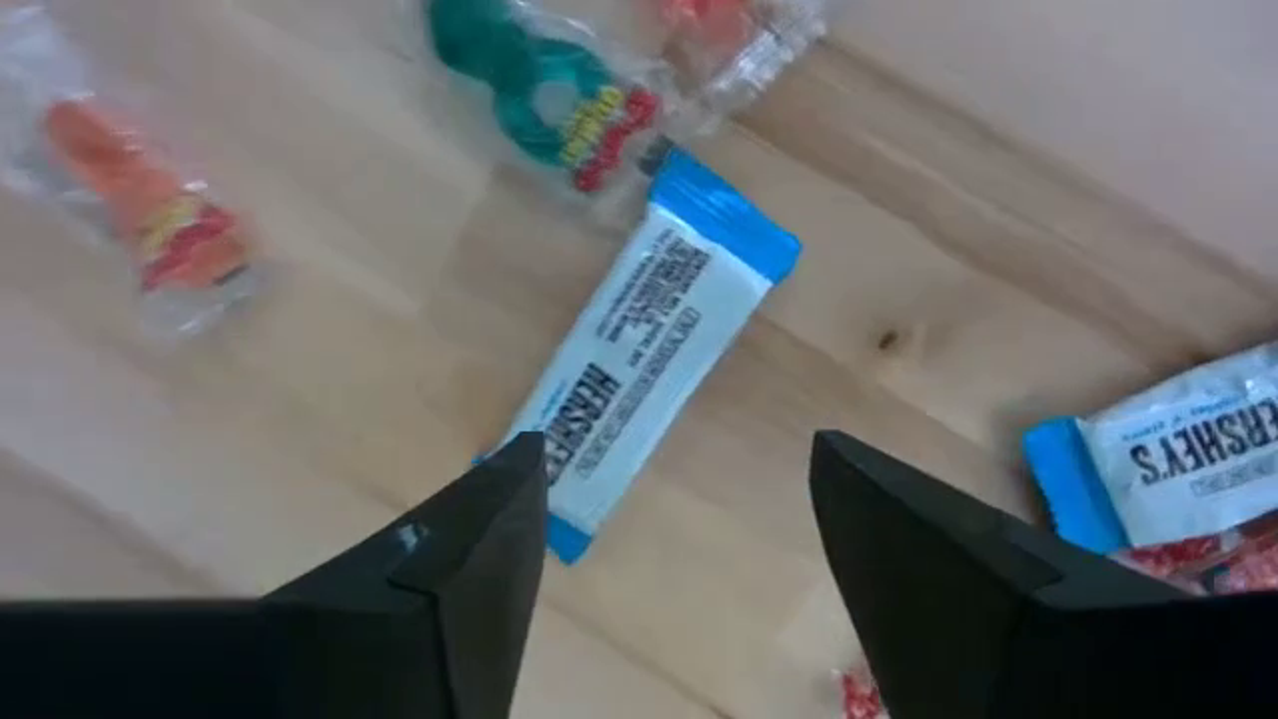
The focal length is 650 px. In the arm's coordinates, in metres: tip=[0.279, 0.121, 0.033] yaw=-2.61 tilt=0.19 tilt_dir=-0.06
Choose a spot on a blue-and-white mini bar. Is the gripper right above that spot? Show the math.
Blue-and-white mini bar: at (643, 380)
Spot straight below the gripper: (711, 390)
Error right in the image ~ -0.014 m
Error up in the image ~ 0.005 m
Image right, in the arm's axes = (cos(yaw), sin(yaw)) = (cos(-2.61), sin(-2.61)) = (-0.862, -0.507)
Image up, in the arm's axes = (-sin(yaw), cos(yaw)) = (0.507, -0.862)
Move = error right * image right + error up * image up = -0.014 * (-0.862, -0.507) + 0.005 * (0.507, -0.862) = (0.015, 0.003) m
Goal = tip + move = (0.279, 0.121) + (0.015, 0.003) = (0.294, 0.124) m
Distance to move = sqrt(0.015**2 + 0.003**2) = 0.015 m
Lined up (within 0.02 m)? 0.015 < 0.02, so yes
